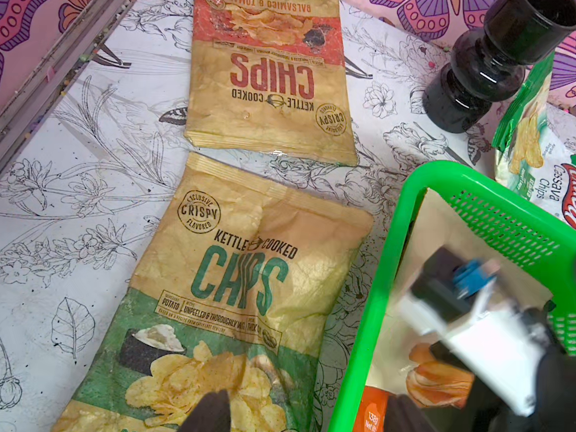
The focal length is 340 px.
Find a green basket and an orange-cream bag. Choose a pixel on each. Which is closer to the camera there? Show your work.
Green basket: pixel (516, 226), depth ≈ 36.4 cm
Orange-cream bag: pixel (267, 92), depth ≈ 41.9 cm
Depths: 36.4 < 41.9
Closer: green basket
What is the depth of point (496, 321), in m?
0.194
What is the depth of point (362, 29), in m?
0.547
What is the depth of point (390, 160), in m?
0.462
